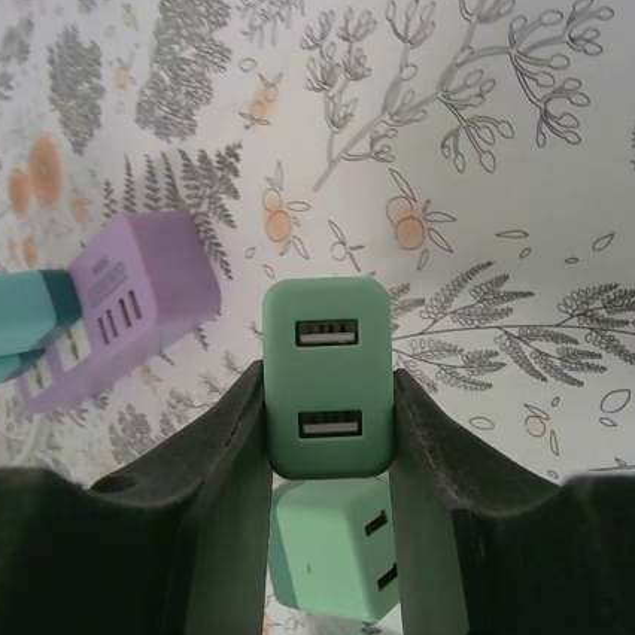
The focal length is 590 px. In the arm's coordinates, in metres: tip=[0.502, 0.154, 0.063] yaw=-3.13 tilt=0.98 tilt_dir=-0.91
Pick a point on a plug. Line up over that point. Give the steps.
Plug: at (327, 327)
Where the gripper would land: (433, 349)
Offset right in the image ≈ 0.019 m (as if seen from straight overhead; perspective puts the point's pixel left of the landing spot)
Offset up in the image ≈ 0.019 m
Image right, in the arm's axes = (cos(yaw), sin(yaw)) = (cos(-3.13), sin(-3.13)) = (-1.000, -0.012)
Image up, in the arm's axes = (-sin(yaw), cos(yaw)) = (0.012, -1.000)
Move = offset right × image right + offset up × image up = 0.019 × (-1.000, -0.012) + 0.019 × (0.012, -1.000) = (-0.019, -0.019) m
Target = tip + move = (0.502, 0.154) + (-0.019, -0.019) = (0.483, 0.135) m
Length of the move = √((-0.019)² + (-0.019)²) = 0.027 m
Lined up before moving (within 0.02 m)? 0.027 ≥ 0.02, so no
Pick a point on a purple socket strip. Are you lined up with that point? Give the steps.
Purple socket strip: at (145, 279)
Where the gripper would land: (433, 349)
Offset right in the image ≈ -0.110 m
Offset up in the image ≈ 0.016 m
Image right, in the arm's axes = (cos(yaw), sin(yaw)) = (cos(-3.13), sin(-3.13)) = (-1.000, -0.012)
Image up, in the arm's axes = (-sin(yaw), cos(yaw)) = (0.012, -1.000)
Move = offset right × image right + offset up × image up = -0.110 × (-1.000, -0.012) + 0.016 × (0.012, -1.000) = (0.110, -0.015) m
Target = tip + move = (0.502, 0.154) + (0.110, -0.015) = (0.612, 0.139) m
Length of the move = √(0.110² + (-0.015)²) = 0.111 m
Lined up (within 0.02 m)? 0.111 ≥ 0.02, so no
